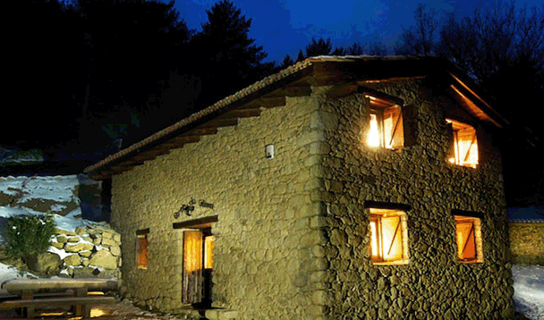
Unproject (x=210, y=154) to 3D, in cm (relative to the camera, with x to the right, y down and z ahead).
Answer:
(-134, -13, 977)

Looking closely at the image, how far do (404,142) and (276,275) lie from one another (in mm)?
3393

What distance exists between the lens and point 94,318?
9545mm

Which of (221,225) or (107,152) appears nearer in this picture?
(221,225)

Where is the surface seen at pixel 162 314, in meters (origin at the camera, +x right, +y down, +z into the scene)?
(-2.58, 3.67, 10.45)

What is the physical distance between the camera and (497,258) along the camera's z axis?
9.97 metres

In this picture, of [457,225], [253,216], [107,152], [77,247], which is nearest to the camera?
[253,216]

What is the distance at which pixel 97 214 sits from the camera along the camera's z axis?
53.2 feet

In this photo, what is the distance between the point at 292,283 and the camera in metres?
7.18

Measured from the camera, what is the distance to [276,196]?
780 cm

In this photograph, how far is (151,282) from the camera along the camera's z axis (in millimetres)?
11346

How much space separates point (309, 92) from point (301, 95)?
0.62ft

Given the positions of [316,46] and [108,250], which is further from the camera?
[316,46]

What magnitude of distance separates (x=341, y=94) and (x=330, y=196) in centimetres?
181

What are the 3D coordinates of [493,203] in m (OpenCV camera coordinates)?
(5.49, 1.07, 10.34)

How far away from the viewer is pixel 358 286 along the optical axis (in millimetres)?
7166

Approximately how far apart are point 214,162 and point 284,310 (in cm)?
372

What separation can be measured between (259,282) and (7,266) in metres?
7.80

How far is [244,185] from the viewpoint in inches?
339

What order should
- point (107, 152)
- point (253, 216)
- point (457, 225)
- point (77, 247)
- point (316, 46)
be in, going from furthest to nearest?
point (316, 46) → point (107, 152) → point (77, 247) → point (457, 225) → point (253, 216)

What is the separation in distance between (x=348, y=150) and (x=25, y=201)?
487 inches

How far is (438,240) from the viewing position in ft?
28.6

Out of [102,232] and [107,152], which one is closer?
[102,232]
